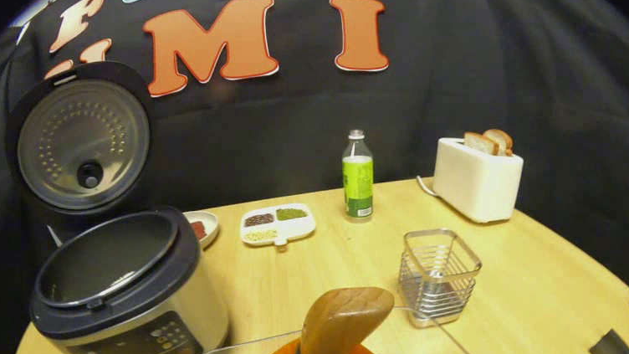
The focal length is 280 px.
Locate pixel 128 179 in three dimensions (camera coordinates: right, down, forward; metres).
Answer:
(-0.271, -0.009, 0.323)

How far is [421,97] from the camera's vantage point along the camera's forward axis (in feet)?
2.54

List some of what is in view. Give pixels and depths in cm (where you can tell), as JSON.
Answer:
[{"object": "spoon", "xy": [342, 323], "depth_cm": 8.4}, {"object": "wire chopstick holder", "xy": [438, 275]}, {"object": "rice cooker", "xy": [127, 300], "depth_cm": 17.1}]

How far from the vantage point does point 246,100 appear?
68.9 centimetres

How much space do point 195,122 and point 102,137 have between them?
412mm

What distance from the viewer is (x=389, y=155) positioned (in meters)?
0.82

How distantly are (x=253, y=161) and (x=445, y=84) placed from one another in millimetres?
678

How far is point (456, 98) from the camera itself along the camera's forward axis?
78.6 cm

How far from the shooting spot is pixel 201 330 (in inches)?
8.87

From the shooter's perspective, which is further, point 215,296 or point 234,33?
point 234,33

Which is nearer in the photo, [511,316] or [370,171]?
[511,316]

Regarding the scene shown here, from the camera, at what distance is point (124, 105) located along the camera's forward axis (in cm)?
27.8

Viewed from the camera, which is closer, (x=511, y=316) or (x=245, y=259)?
(x=511, y=316)

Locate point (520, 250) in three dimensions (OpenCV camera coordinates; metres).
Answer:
(0.394, 0.136, 0.377)

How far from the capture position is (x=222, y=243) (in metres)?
0.54

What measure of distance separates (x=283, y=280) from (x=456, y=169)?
0.46 metres

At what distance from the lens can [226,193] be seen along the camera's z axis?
76.3 centimetres

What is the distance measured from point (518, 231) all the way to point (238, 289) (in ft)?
1.89
